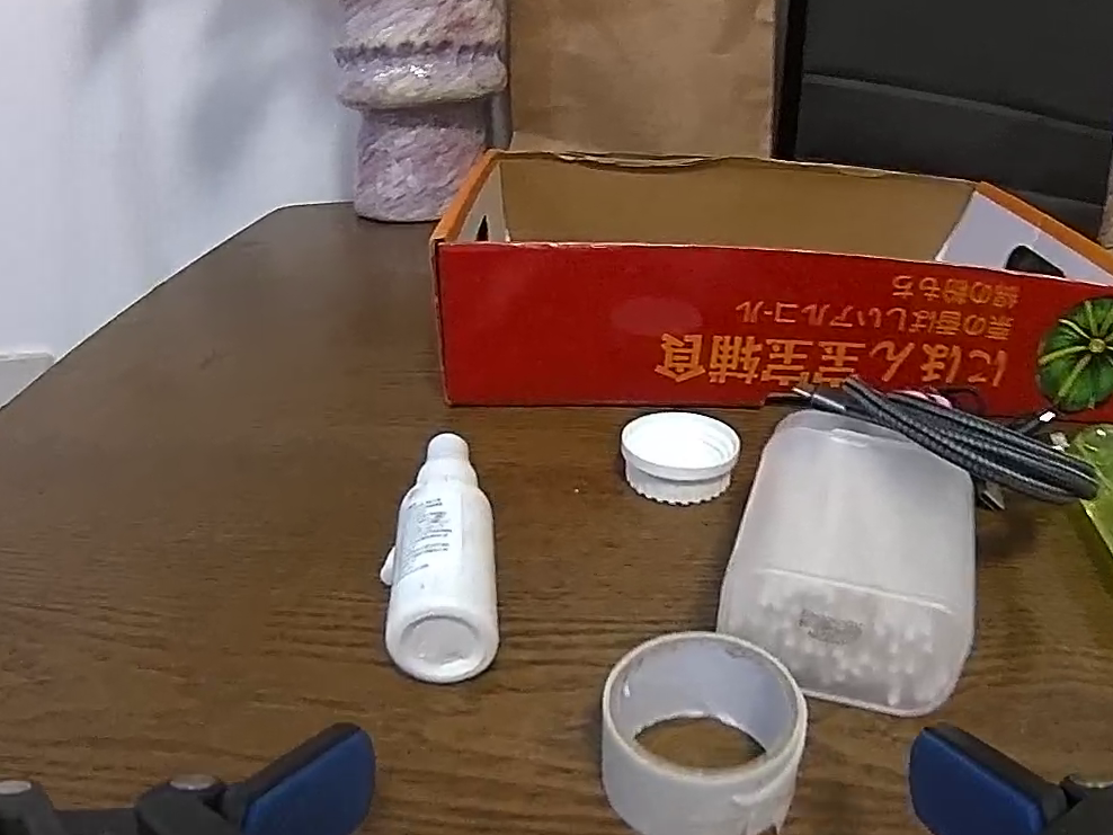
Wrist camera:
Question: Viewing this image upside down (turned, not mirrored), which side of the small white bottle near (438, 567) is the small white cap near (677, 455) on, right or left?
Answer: left

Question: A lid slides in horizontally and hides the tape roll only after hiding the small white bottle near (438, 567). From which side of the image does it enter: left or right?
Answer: left

